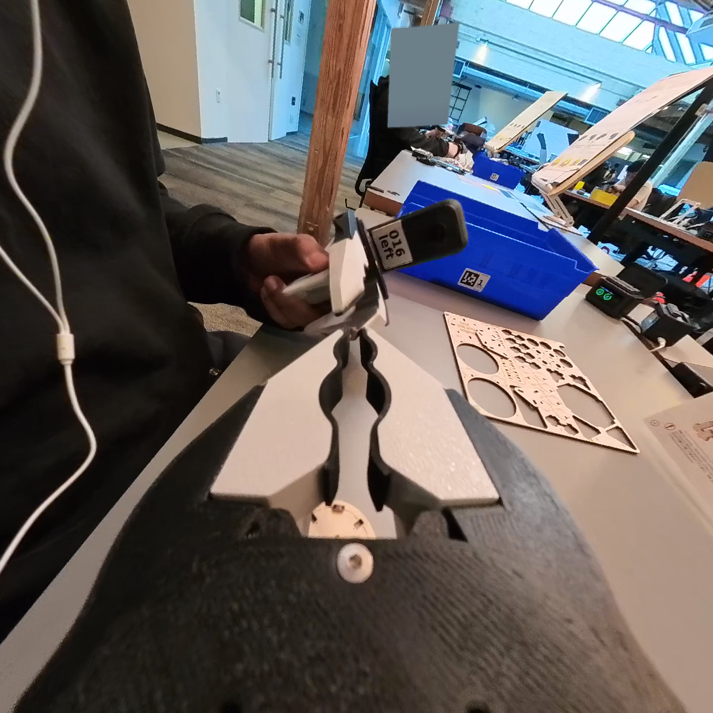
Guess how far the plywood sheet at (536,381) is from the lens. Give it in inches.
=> 13.8 inches.
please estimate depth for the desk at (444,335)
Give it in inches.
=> 14.8 inches.
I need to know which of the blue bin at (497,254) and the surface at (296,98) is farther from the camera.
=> I'd go with the surface at (296,98).
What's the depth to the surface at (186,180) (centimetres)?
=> 247.9 centimetres, roughly.
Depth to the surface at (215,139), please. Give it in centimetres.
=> 357.0 centimetres, roughly.
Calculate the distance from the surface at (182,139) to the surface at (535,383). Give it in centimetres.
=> About 445.9 centimetres, straight-line.
